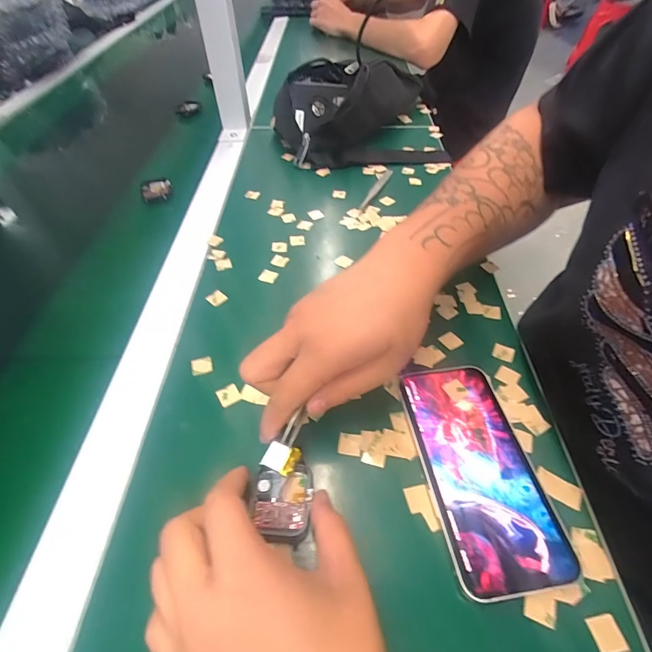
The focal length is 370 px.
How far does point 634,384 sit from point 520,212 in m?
0.163

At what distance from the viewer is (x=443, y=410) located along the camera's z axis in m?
0.271

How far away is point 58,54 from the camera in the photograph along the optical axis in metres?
0.891

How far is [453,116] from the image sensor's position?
1014 millimetres

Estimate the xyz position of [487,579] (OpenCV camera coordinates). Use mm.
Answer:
(88, 138, 204)

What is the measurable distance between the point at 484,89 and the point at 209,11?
729 mm

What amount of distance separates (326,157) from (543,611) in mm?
517

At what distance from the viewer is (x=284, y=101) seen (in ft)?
1.734

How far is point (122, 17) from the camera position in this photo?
121.1 centimetres

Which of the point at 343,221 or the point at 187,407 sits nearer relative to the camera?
the point at 187,407

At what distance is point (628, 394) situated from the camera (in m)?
0.208

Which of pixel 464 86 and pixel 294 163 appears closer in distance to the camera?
pixel 294 163

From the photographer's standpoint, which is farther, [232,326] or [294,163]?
[294,163]

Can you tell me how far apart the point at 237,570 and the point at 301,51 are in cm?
102.7

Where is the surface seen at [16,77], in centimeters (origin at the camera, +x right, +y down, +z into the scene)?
(-66.0, -53.0, 79.8)

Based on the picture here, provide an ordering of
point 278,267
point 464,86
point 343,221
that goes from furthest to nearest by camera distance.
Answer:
1. point 464,86
2. point 343,221
3. point 278,267

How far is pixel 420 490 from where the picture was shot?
0.793 feet

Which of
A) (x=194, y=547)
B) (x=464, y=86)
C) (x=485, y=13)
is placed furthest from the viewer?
(x=464, y=86)

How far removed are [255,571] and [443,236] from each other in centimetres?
22.4

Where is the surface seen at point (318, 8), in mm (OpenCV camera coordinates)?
(-21, -859, 1012)

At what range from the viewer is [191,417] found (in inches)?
10.94

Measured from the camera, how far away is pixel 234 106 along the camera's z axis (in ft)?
3.001

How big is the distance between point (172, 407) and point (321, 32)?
114.3 centimetres
